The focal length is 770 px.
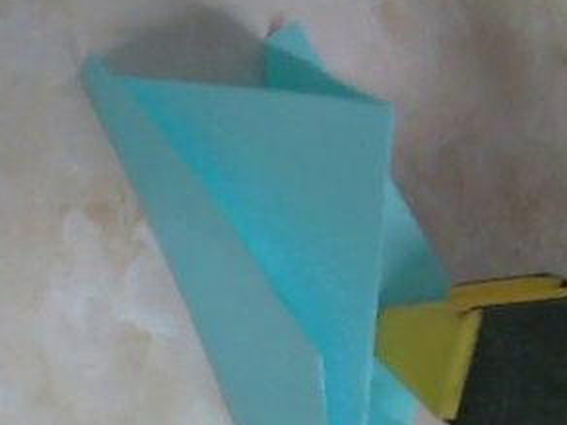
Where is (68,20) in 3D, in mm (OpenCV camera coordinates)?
(-59, -53, 206)

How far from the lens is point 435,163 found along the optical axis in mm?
310

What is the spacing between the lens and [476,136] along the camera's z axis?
32.9 cm

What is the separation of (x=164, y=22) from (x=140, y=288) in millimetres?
79

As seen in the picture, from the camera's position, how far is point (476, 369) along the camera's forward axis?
0.720 feet

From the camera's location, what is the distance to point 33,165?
7.76 inches

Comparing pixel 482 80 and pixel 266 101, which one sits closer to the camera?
pixel 266 101

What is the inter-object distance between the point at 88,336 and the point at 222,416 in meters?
0.053

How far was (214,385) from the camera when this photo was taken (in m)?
0.231

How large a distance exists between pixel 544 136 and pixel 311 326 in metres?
0.210

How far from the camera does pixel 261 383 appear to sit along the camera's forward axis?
8.63 inches

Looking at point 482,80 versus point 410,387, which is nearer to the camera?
point 410,387

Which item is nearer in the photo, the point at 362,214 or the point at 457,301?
the point at 362,214

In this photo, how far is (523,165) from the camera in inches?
13.90

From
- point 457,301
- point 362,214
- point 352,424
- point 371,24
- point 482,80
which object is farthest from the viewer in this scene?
point 482,80

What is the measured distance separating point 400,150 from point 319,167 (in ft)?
0.367

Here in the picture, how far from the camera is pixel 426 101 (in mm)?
308

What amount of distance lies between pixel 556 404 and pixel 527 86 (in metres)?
0.190

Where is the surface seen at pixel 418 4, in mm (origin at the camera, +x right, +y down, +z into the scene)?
(54, -84, 308)

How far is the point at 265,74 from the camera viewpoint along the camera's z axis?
25.2 cm

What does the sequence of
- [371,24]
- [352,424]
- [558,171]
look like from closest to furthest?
[352,424]
[371,24]
[558,171]

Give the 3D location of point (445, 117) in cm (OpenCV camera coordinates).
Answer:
(6.6, -3.9, 31.5)
